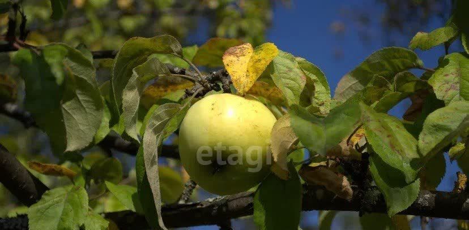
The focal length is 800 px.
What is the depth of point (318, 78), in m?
0.603
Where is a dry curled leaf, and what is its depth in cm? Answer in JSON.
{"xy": [282, 146], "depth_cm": 53.1}
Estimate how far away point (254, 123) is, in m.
0.559
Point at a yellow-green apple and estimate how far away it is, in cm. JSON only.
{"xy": [226, 143], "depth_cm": 55.4}
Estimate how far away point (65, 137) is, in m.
0.589
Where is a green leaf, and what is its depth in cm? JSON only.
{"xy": [62, 95], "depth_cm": 55.4}
